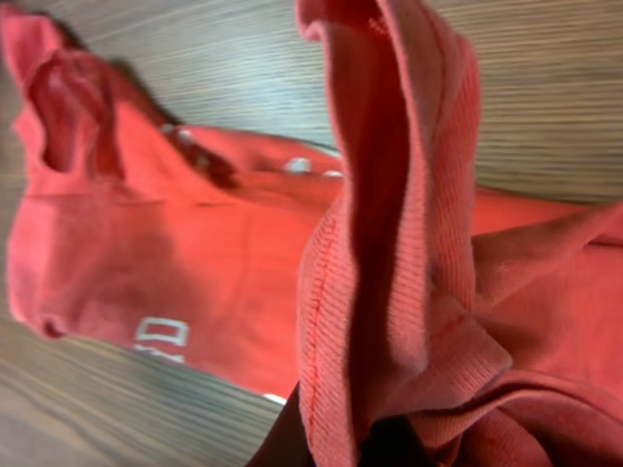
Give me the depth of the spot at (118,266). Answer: 30.4 cm
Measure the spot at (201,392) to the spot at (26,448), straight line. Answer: 33.1 cm
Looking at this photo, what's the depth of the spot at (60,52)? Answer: 27.4 cm
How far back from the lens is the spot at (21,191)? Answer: 39.7 cm
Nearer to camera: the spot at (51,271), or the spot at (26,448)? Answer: The spot at (51,271)
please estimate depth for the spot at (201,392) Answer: 32.5 cm
